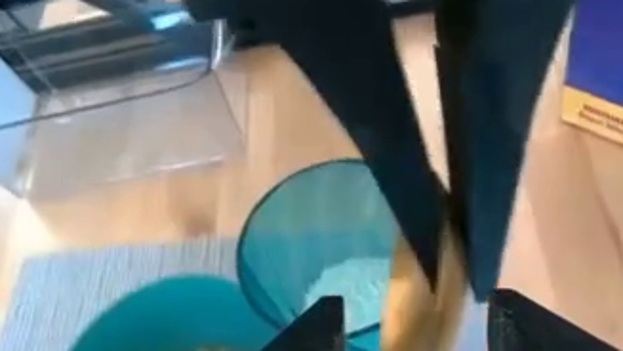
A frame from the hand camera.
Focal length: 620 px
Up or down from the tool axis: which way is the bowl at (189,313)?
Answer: down
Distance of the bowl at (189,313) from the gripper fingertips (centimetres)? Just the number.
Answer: 31.8
